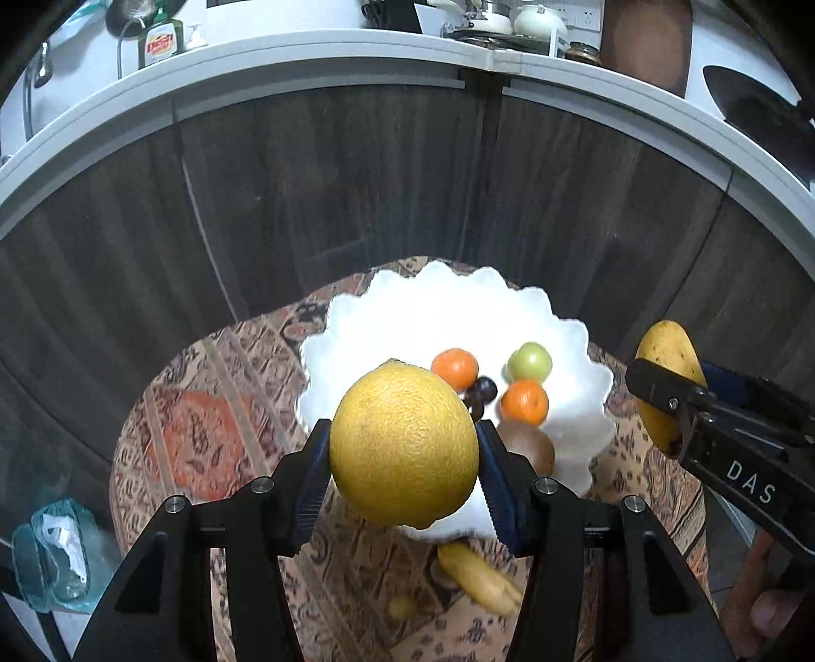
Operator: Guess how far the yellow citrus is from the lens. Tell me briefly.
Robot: The depth of the yellow citrus is 0.087 metres.
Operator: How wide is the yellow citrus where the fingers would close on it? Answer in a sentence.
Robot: The span of the yellow citrus from edge to edge is 0.048 metres.
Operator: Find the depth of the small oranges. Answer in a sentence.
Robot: Along the camera's viewing axis, the small oranges are 0.287 metres out.
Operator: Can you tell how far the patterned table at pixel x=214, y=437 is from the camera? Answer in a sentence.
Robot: Looking through the camera, the patterned table is about 0.264 metres away.
